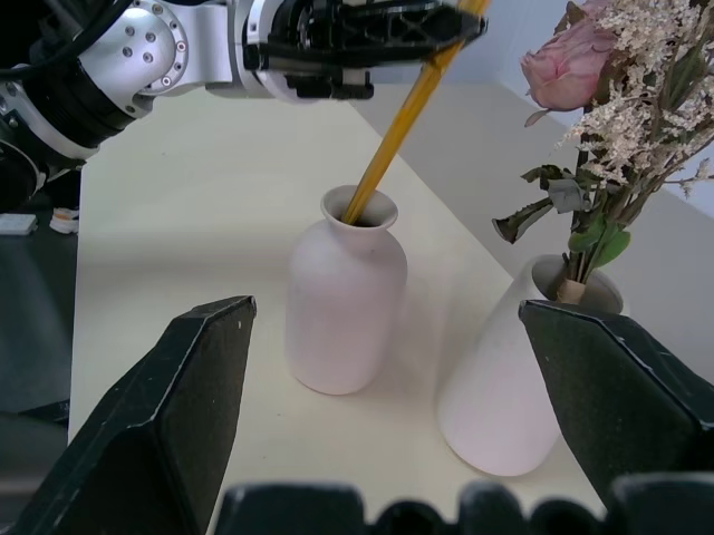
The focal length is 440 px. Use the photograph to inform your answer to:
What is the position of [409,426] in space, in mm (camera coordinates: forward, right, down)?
(319, 42, 116)

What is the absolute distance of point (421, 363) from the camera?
357 millimetres

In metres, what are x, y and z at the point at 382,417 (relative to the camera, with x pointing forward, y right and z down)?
(0.321, 0.022, 0.110)

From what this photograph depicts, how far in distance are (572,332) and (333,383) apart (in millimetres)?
245

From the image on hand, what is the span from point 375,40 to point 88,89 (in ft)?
0.558

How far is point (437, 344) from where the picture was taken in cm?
37.4

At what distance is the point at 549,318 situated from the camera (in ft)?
0.307

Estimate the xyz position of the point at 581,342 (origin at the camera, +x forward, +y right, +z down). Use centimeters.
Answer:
(8.1, 4.3, 1.4)

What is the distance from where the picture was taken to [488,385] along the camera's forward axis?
0.255 metres

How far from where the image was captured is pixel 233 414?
8.8 cm

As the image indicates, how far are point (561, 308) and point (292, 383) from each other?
0.264 m

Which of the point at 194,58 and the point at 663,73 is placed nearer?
the point at 663,73

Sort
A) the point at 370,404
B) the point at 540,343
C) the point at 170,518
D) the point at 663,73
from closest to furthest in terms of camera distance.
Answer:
1. the point at 170,518
2. the point at 540,343
3. the point at 663,73
4. the point at 370,404

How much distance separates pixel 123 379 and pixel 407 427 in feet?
0.925

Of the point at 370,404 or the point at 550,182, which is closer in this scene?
the point at 550,182

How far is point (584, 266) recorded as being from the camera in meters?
0.231

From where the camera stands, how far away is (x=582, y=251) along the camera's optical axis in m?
0.224

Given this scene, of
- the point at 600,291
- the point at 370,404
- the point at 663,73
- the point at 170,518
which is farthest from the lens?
the point at 370,404

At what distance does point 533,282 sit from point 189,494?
21.9 centimetres

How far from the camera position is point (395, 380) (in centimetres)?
34.3

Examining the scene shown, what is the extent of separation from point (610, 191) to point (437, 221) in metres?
0.321

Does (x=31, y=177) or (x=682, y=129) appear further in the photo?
(x=31, y=177)

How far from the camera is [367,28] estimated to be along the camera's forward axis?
0.210 metres
